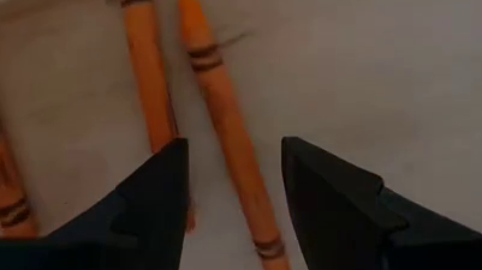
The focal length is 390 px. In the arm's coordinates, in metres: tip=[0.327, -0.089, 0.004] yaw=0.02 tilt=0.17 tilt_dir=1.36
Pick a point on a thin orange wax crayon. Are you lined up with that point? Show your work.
Thin orange wax crayon: pixel (226, 130)
Spot straight below the gripper: (238, 148)
Offset right in the image ≈ -0.004 m
Offset up in the image ≈ 0.006 m
Image right, in the arm's axes = (cos(yaw), sin(yaw)) = (cos(0.02), sin(0.02)) = (1.000, 0.020)
Image up, in the arm's axes = (-sin(yaw), cos(yaw)) = (-0.020, 1.000)
Move = offset right × image right + offset up × image up = -0.004 × (1.000, 0.020) + 0.006 × (-0.020, 1.000) = (-0.004, 0.006) m
New position = tip + move = (0.327, -0.089) + (-0.004, 0.006) = (0.323, -0.083) m
Distance to move = √((-0.004)² + 0.006²) = 0.007 m
Lined up (within 0.02 m)? 0.007 < 0.02, so yes
